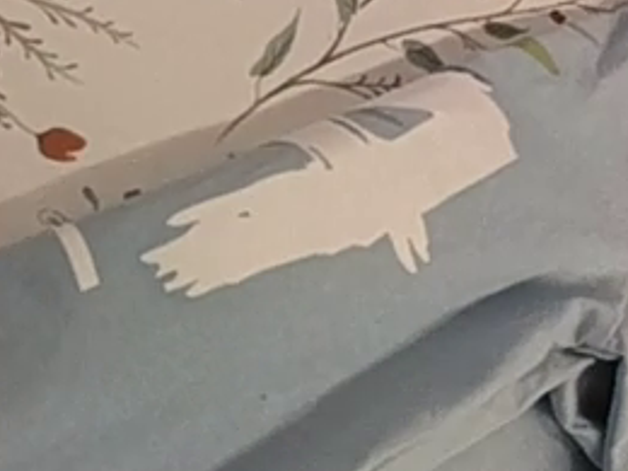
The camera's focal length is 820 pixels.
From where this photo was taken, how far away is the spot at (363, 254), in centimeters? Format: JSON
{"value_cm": 21.8}
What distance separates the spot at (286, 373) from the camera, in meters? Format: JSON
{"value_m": 0.211}
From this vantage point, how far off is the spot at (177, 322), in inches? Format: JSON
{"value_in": 7.7}
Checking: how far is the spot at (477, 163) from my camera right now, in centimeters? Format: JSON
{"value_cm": 23.9}
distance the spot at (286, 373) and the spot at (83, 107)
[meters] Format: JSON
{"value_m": 0.086}
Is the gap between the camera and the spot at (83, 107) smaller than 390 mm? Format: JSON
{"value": true}
